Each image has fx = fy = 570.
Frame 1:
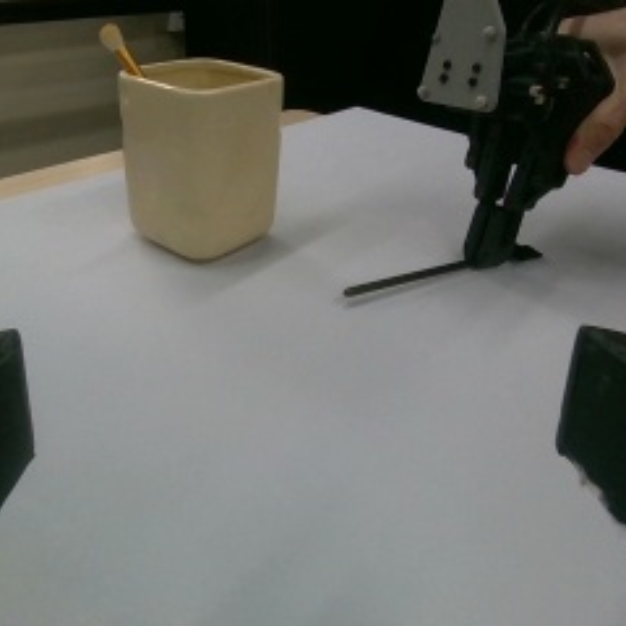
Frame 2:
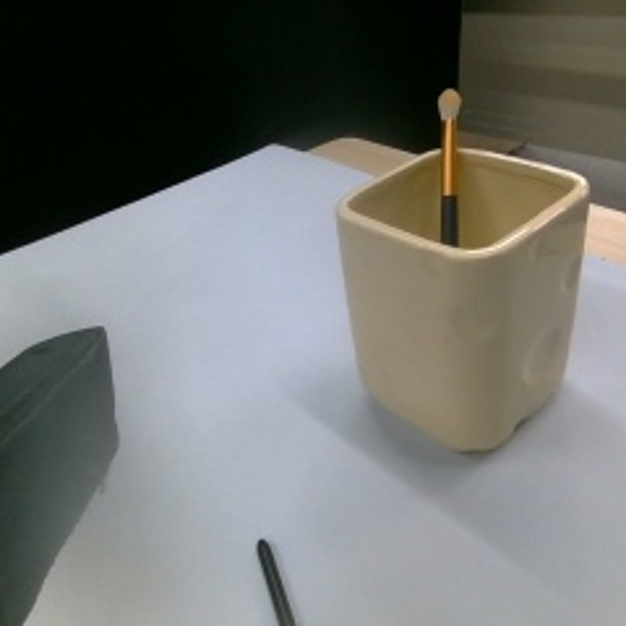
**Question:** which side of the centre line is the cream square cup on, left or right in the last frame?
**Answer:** right

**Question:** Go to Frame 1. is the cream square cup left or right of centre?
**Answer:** left

